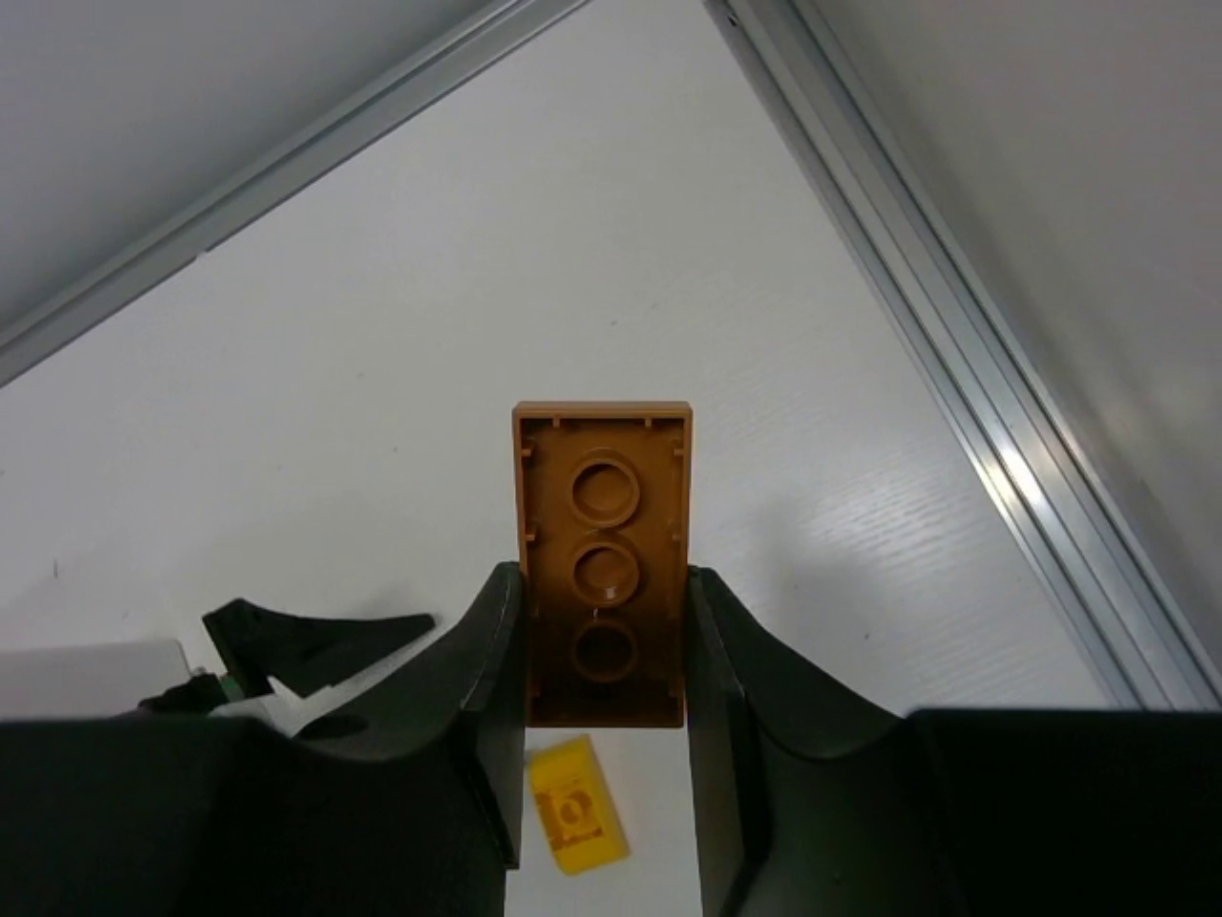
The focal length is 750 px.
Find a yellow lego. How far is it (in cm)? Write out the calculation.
Position in the image: (575, 803)
Opposite edges: (552, 746), (597, 866)
Size in pixels = sqrt((597 - 552)^2 + (866 - 746)^2) = 128 px
Actual size ≈ 6.1 cm
Depth = focal length * actual size / size in pixels = 750 * 6.1 / 128 = 35.7 cm
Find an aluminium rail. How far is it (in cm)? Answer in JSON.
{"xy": [955, 381], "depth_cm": 36.8}
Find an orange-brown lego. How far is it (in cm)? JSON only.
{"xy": [602, 547], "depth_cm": 13.3}
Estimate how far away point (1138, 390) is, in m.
0.30
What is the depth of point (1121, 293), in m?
0.28
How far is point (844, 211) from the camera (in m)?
0.40
